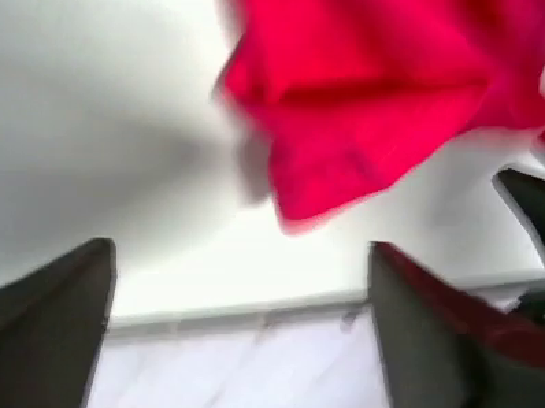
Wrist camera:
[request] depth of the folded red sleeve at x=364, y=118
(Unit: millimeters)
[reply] Depth: 198mm.
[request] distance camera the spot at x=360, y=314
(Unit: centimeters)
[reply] Looks like 35cm.
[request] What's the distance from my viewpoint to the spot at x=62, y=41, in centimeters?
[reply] The depth is 14cm.
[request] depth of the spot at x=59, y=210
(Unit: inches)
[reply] Around 7in.
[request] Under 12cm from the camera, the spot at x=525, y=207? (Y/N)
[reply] N
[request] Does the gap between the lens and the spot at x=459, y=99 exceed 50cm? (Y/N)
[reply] N
